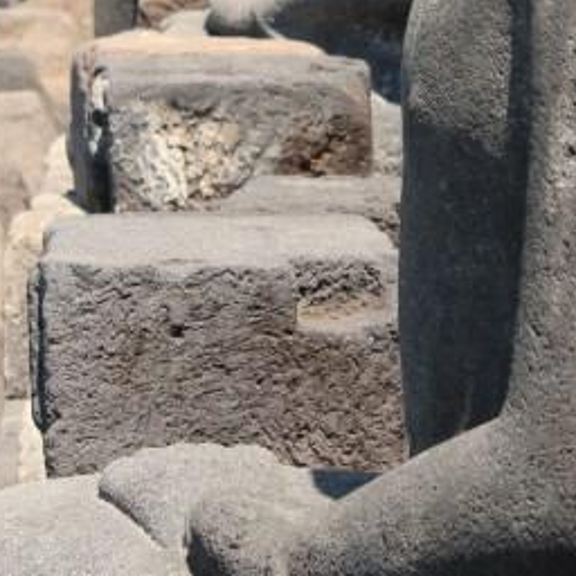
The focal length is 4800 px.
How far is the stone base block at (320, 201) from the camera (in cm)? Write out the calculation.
Opposite edges: (219, 205), (398, 234)
Actual size ≈ 26.9 cm
Size in pixels = √((398 - 219)² + (234 - 205)²) = 181 px
Distance = focal length · actual size / size in pixels = 4800 · 26.9 / 181 = 713.4 cm
